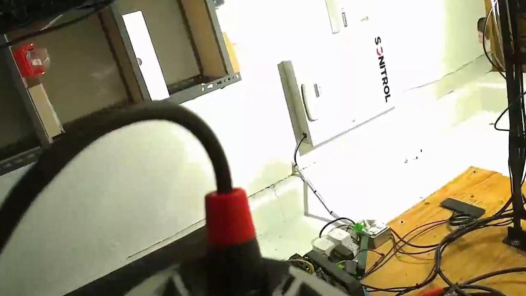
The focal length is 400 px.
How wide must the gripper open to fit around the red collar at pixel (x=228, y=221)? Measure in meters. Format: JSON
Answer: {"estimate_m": 0.013}
